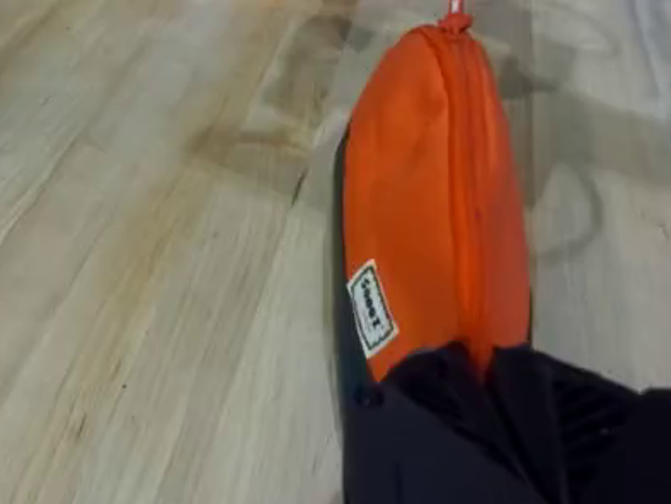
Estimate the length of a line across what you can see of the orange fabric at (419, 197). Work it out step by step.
Physical size ≈ 7.7 cm
Opposite edges: (344, 204), (519, 188)
Size in the image = √((519 − 344)² + (204 − 188)²) = 176 px
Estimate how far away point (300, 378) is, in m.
0.279
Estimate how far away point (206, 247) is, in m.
0.323
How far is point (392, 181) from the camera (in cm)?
26.2
